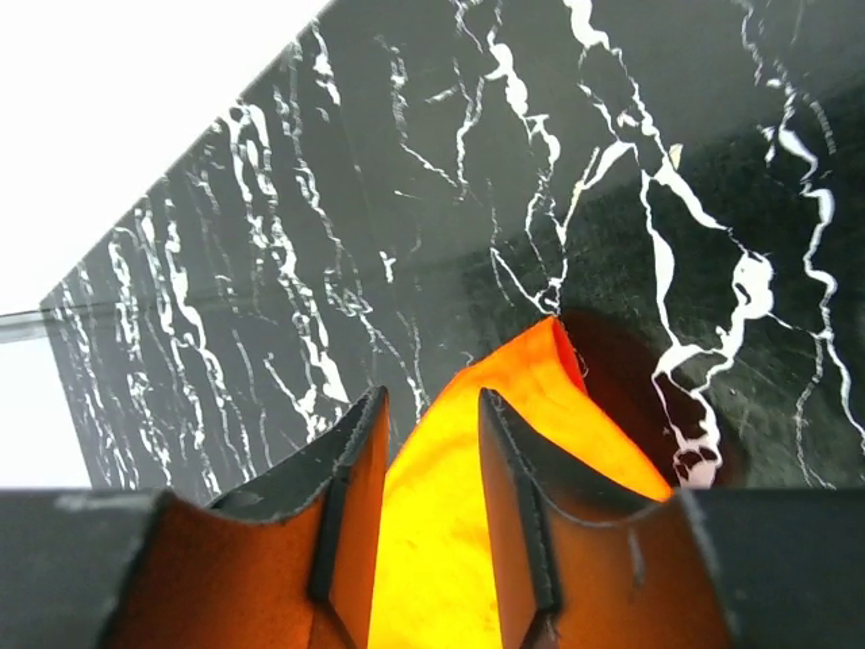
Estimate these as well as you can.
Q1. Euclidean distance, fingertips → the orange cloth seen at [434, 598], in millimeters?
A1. Around 180 millimeters to the orange cloth seen at [434, 598].

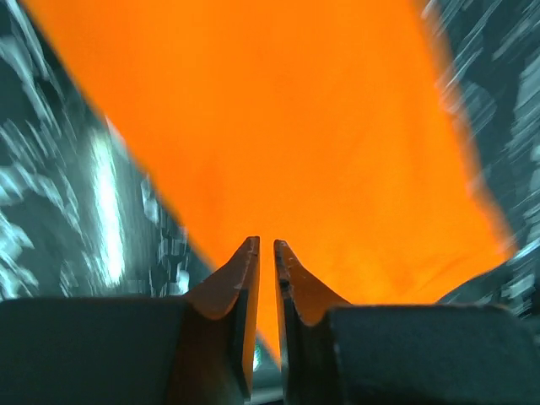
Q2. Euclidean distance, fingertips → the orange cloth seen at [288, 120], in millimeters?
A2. Around 100 millimeters to the orange cloth seen at [288, 120].

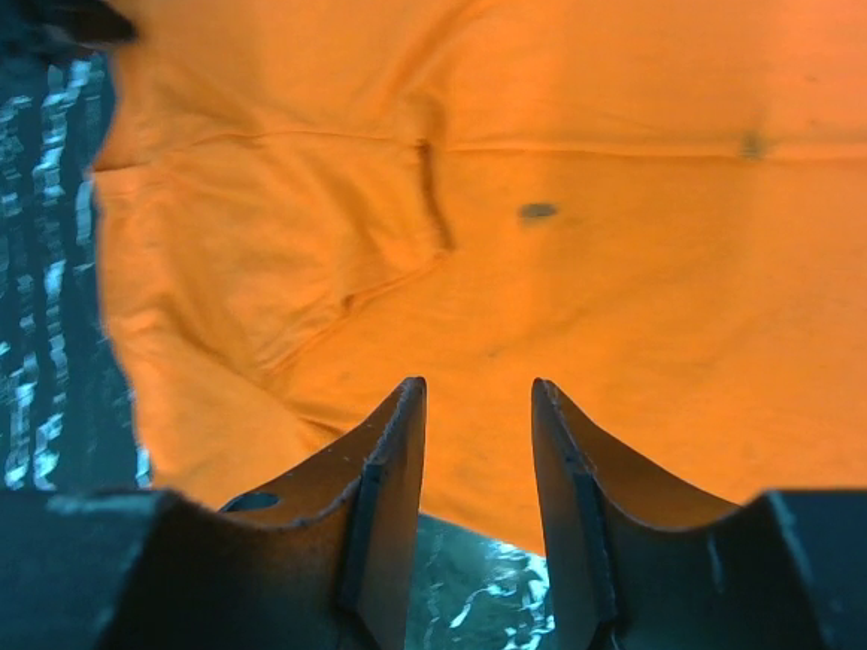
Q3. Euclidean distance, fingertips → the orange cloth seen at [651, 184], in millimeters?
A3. Around 186 millimeters to the orange cloth seen at [651, 184].

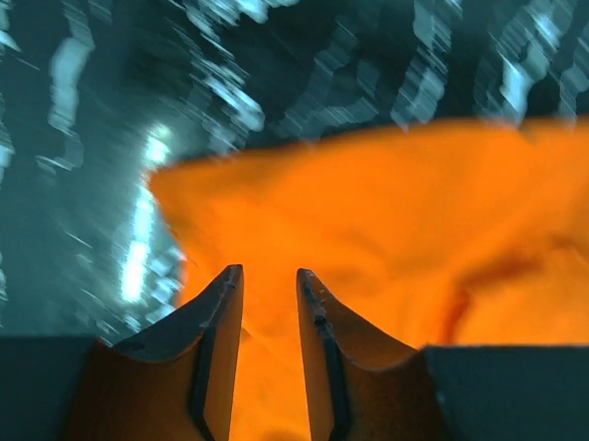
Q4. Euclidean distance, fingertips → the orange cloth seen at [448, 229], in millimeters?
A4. Around 154 millimeters to the orange cloth seen at [448, 229].

